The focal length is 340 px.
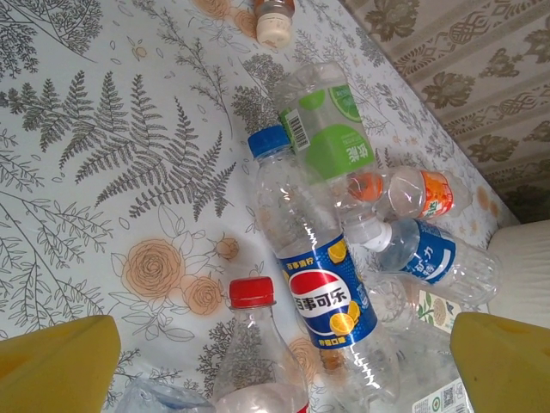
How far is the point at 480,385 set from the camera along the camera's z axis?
82mm

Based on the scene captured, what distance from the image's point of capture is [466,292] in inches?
13.84

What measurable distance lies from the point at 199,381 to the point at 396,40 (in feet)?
1.559

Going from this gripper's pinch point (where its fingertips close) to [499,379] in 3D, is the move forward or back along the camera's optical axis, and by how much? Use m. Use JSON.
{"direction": "back", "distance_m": 0.019}

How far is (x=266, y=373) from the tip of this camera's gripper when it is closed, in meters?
0.131

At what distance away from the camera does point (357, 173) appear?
28.6 centimetres

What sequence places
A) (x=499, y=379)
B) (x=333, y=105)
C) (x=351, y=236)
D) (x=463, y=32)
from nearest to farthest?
(x=499, y=379) → (x=333, y=105) → (x=351, y=236) → (x=463, y=32)

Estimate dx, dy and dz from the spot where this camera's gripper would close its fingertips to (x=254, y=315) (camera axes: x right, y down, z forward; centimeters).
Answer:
(-1.7, 3.7, 12.8)

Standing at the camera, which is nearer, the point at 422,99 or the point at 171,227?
the point at 171,227

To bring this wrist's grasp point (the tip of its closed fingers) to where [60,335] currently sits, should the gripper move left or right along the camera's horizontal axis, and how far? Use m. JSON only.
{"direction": "left", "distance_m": 0.053}

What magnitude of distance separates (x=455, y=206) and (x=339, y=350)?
0.224 meters

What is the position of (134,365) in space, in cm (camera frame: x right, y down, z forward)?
(-9.0, 9.9, 20.8)

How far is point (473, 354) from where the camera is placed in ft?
0.276

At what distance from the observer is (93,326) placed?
0.083 metres

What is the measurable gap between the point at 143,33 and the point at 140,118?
0.069 m

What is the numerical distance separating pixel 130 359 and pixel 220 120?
0.613 feet

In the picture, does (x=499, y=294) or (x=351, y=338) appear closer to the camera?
(x=351, y=338)

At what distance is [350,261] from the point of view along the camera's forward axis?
25.4 cm

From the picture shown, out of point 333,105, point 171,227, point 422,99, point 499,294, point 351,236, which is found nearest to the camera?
point 171,227

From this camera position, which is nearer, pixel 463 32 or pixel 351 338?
pixel 351 338

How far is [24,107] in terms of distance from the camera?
199mm

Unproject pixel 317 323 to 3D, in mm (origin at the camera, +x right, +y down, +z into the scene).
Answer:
(30, 87, 250)

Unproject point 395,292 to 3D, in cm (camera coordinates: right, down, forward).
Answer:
(10.9, 7.9, 30.9)

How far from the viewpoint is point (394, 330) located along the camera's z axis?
29.9 centimetres

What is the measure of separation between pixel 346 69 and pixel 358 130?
0.459ft

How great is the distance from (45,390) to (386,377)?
0.247m

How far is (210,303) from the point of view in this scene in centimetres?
24.5
